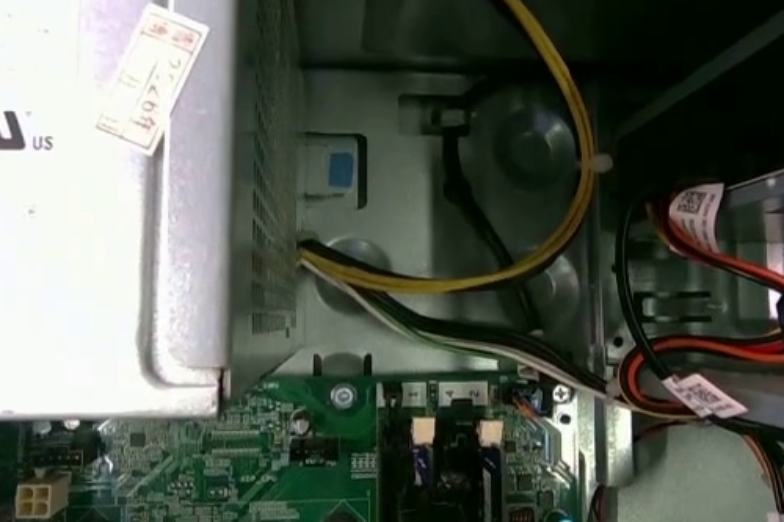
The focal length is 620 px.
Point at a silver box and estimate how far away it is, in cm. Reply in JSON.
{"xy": [33, 198], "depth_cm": 6.2}
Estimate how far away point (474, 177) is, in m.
0.225
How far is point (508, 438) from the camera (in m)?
0.207
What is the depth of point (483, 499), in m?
0.192
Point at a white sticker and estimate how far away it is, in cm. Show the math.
Position in the image: (151, 77)
Edge pixels: (122, 138), (178, 14)
Span in the image = √((178 - 122)² + (138 - 14)²) = 136 px
Real span ≈ 1.4 cm
Depth = focal length · real span / span in the image = 620 · 1.4 / 136 = 6.4 cm
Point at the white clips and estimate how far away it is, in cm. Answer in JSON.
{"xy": [422, 428], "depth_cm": 19.1}
